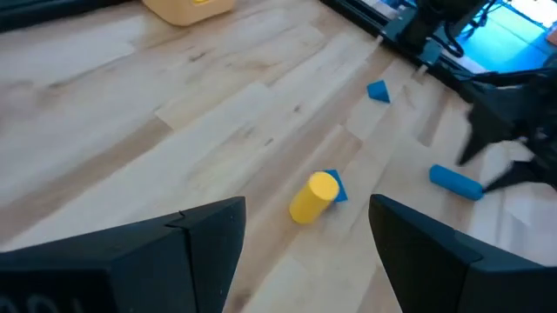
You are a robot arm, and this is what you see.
Q1. Looking from the camera, should the label 'the blue block near (447, 178) is on the left of the yellow cylinder near (316, 196)' be rejected?
A1. Yes.

Q2. Would it be a mistake to describe the yellow cylinder near (316, 196) as being to the left of the blue block near (447, 178) in this photo?
A2. No.

